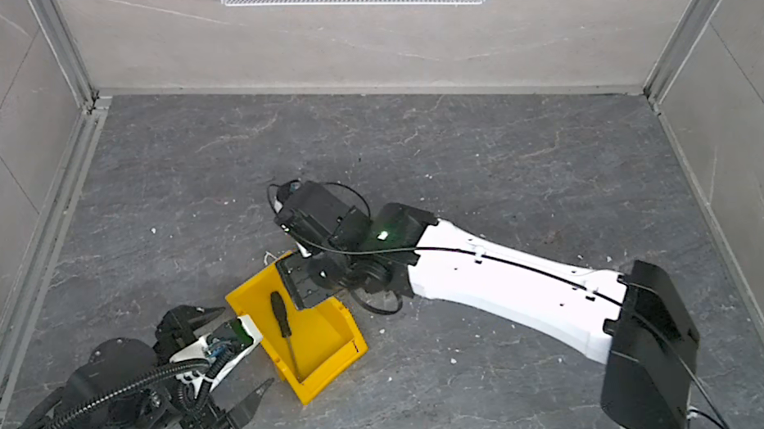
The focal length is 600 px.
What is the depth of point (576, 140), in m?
1.161
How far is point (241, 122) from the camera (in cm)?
118.9
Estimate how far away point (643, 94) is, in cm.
126.4
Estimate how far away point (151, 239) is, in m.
1.018
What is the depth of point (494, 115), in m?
1.204
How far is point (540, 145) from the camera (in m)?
1.153
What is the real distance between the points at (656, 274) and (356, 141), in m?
0.714
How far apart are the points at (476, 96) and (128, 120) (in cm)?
71.0
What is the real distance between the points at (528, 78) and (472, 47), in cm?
15.0
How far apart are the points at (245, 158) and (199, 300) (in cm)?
28.8
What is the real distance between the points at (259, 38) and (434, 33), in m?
0.343
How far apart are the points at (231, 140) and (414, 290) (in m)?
0.670
